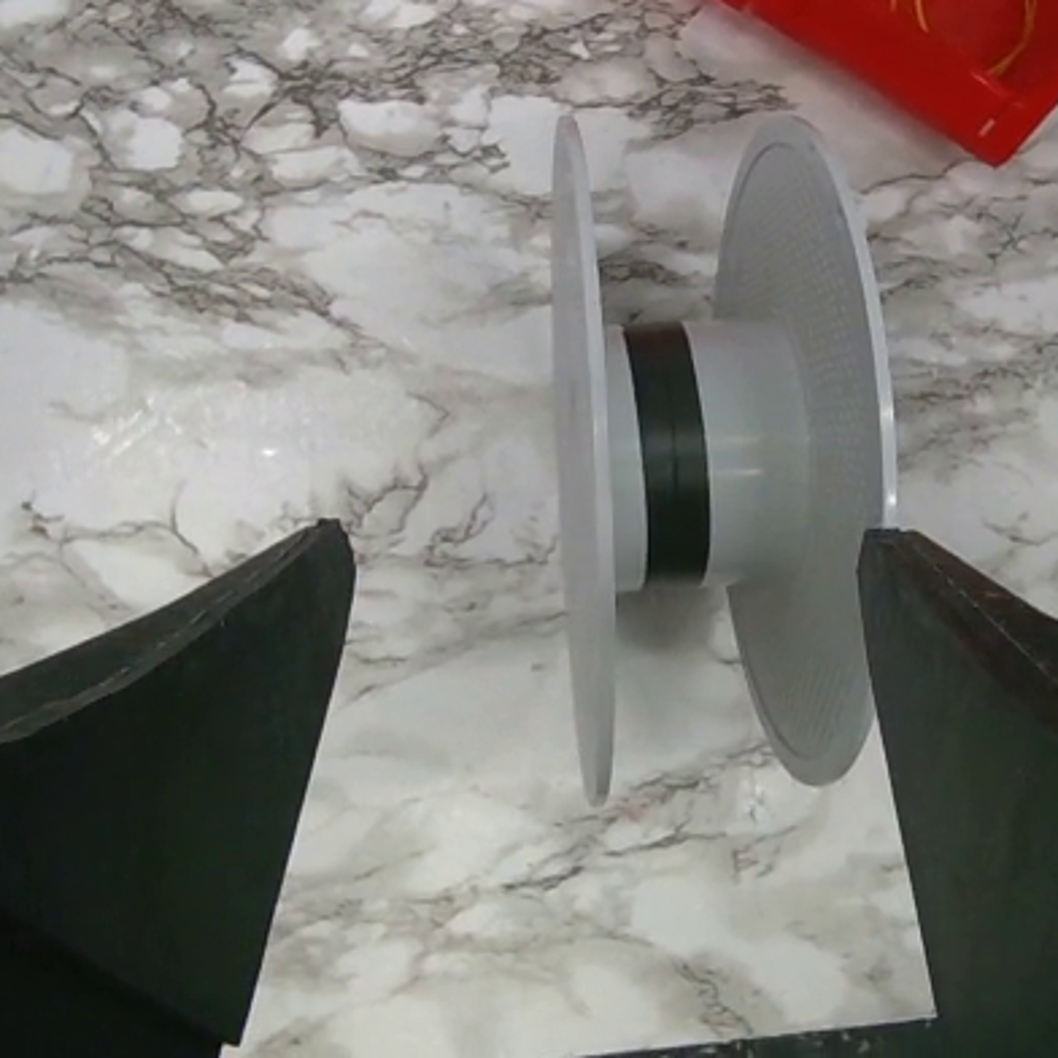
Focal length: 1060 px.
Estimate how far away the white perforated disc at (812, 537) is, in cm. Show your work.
Actual span ≈ 18.0 cm
Endpoints: (793, 119), (824, 782)
Apparent span = √((824 − 793)² + (782 − 119)²) = 664 px
Depth = focal length × actual span / apparent span = 1060 × 18.0 / 664 = 28.7 cm
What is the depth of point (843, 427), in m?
0.259
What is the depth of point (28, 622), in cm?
39.0
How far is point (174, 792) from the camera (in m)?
0.093
